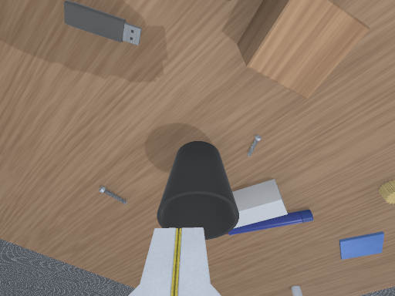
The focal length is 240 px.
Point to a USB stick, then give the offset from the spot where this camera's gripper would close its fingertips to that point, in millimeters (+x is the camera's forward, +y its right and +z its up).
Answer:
[100,23], offset (64, -61, 130)

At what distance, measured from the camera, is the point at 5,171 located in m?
0.27

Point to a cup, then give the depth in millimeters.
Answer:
(200, 178), 192 millimeters

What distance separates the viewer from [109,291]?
7.483 ft

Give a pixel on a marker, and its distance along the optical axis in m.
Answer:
(275, 222), 0.313 m

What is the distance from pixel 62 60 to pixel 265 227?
0.964ft

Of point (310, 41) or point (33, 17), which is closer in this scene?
point (310, 41)

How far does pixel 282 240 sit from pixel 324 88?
0.25 meters

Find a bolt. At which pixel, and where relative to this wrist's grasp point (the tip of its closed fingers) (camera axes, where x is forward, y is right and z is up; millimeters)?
[254, 144], offset (136, 65, 45)

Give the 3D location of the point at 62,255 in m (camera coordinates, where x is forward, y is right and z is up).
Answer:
(0.397, -0.226, -0.180)

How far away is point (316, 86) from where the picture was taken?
154mm

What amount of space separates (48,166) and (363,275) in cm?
54.9

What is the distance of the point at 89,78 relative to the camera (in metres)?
0.20

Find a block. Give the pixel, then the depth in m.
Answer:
[299,41], 0.137 m

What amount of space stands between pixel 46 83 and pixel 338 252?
462 mm

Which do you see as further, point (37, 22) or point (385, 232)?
point (385, 232)

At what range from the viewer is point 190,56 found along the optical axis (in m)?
0.19

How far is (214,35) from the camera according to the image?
182 mm

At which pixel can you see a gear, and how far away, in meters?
(388, 192), 0.276 meters

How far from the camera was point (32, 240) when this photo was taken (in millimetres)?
369

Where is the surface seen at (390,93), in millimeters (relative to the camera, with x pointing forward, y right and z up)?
(211, 171, 48)

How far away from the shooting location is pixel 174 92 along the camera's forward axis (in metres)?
0.21

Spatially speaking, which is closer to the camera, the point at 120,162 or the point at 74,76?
the point at 74,76
